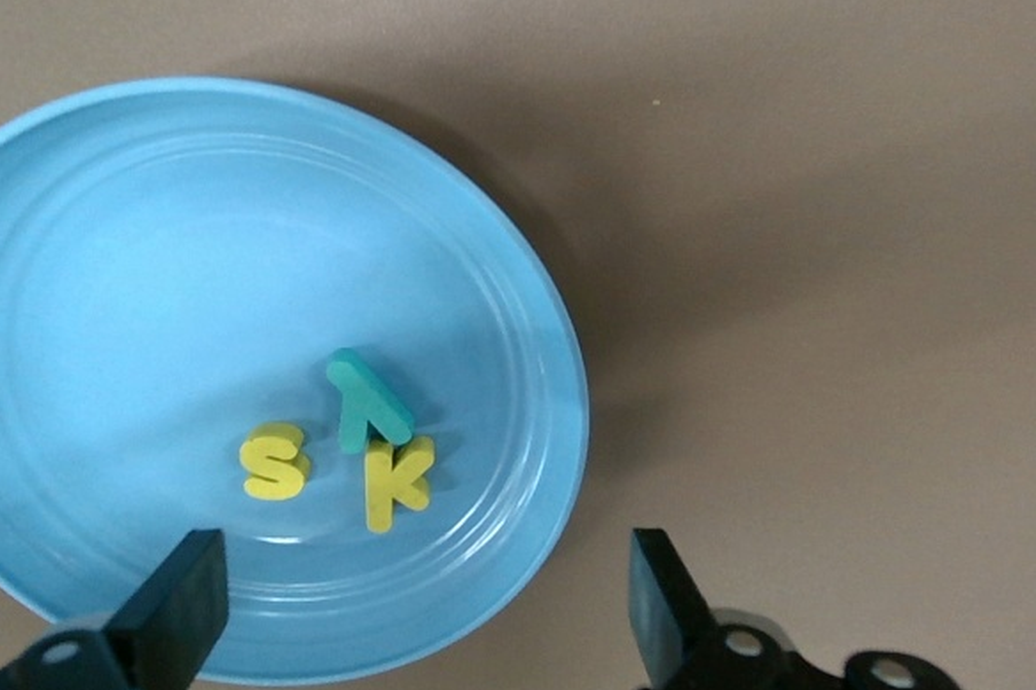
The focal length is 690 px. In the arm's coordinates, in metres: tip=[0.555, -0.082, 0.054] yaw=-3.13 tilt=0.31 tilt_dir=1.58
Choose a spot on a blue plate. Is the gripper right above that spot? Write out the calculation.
Blue plate: pixel (139, 272)
Spot straight below the gripper: (440, 418)
Error right in the picture ≈ -0.085 m
Error up in the picture ≈ 0.049 m
Picture right, in the arm's axes = (cos(yaw), sin(yaw)) = (cos(-3.13), sin(-3.13)) = (-1.000, -0.012)
Picture up, in the arm's axes = (-sin(yaw), cos(yaw)) = (0.012, -1.000)
Move = error right × picture right + error up × picture up = -0.085 × (-1.000, -0.012) + 0.049 × (0.012, -1.000) = (0.086, -0.048) m
Target = tip + move = (0.555, -0.082) + (0.086, -0.048) = (0.641, -0.130) m
Length of the move = √(0.086² + (-0.048)²) = 0.098 m
Lined up (within 0.02 m)? 0.098 ≥ 0.02, so no
